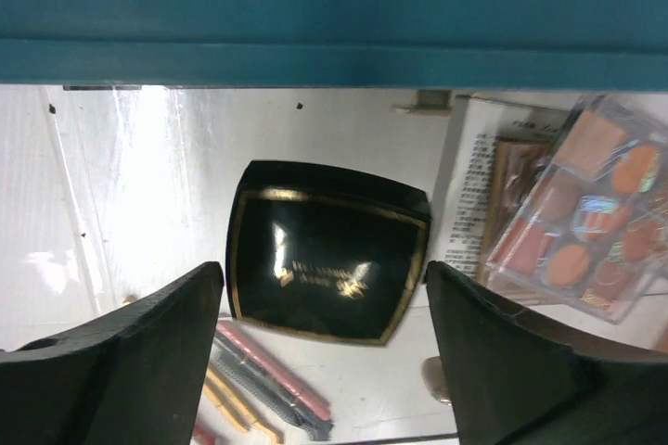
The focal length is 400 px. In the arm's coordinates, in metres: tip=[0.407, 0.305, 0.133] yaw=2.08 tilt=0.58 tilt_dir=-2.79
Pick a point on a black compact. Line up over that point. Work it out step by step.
Black compact: pixel (327, 252)
Going straight down, the gripper lands at: (323, 268)
Gap right in the image ≈ 0.000 m
Gap up in the image ≈ 0.013 m
Image right, in the arm's axes = (cos(yaw), sin(yaw)) = (cos(2.08), sin(2.08)) = (-0.487, 0.873)
Image up, in the arm's axes = (-sin(yaw), cos(yaw)) = (-0.873, -0.487)
Move = gap right × image right + gap up × image up = 0.000 × (-0.487, 0.873) + 0.013 × (-0.873, -0.487) = (-0.011, -0.006) m
Goal = tip + move = (0.407, 0.305) + (-0.011, -0.006) = (0.396, 0.299) m
Length of the move = √((-0.011)² + (-0.006)²) = 0.013 m
Already lined up (within 0.02 m)? 0.013 < 0.02, so yes
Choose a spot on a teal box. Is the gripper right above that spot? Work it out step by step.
Teal box: pixel (307, 37)
Going straight down, the gripper lands at: (323, 268)
Gap right in the image ≈ -0.007 m
Gap up in the image ≈ 0.073 m
Image right, in the arm's axes = (cos(yaw), sin(yaw)) = (cos(2.08), sin(2.08)) = (-0.487, 0.873)
Image up, in the arm's axes = (-sin(yaw), cos(yaw)) = (-0.873, -0.487)
Move = gap right × image right + gap up × image up = -0.007 × (-0.487, 0.873) + 0.073 × (-0.873, -0.487) = (-0.060, -0.042) m
Goal = tip + move = (0.407, 0.305) + (-0.060, -0.042) = (0.347, 0.263) m
Length of the move = √((-0.060)² + (-0.042)²) = 0.073 m
Lined up (within 0.02 m)? 0.073 ≥ 0.02, so no
